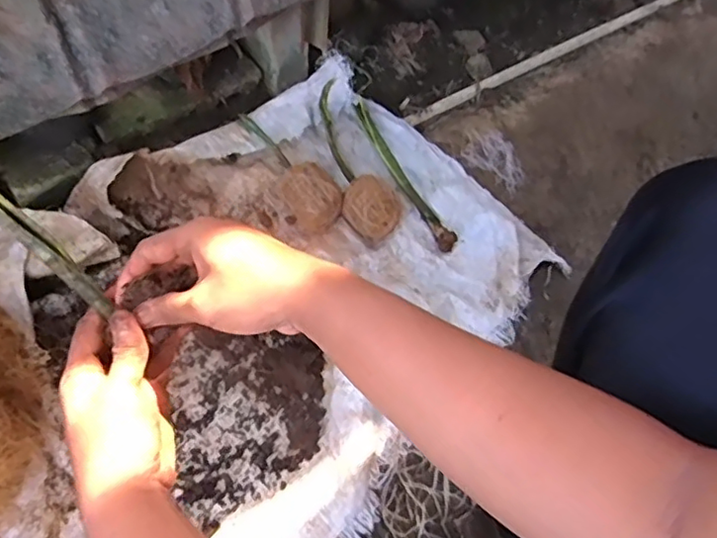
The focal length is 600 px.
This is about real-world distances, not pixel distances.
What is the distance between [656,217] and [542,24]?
898mm

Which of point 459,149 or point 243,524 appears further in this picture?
point 459,149

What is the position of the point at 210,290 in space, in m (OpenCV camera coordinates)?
(-0.097, 0.013, 0.388)

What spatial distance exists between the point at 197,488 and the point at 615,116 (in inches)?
34.29

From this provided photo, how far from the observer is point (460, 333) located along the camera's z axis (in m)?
0.40

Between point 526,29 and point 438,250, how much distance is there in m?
0.54

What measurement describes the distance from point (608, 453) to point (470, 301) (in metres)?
0.52

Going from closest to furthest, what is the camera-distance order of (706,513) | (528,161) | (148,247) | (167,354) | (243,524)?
(706,513)
(148,247)
(167,354)
(243,524)
(528,161)

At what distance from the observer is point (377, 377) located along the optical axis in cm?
38.6

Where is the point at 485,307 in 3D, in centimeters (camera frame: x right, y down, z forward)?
(17.2, 5.0, 85.8)

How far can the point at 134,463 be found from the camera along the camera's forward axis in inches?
15.10

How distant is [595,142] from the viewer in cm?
101.9

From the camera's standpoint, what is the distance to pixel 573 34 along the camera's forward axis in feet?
3.84

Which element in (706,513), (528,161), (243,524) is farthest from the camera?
(528,161)

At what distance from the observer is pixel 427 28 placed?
3.607ft

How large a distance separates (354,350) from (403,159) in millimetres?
623

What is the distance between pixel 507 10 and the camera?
1.15 meters

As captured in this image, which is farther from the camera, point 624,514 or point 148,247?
point 148,247

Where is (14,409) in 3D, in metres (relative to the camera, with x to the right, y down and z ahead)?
(-0.377, 0.153, 0.641)

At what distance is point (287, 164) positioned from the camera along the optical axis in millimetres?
926

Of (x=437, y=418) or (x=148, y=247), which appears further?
(x=148, y=247)

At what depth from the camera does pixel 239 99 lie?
981 millimetres

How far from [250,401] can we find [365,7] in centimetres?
70.1
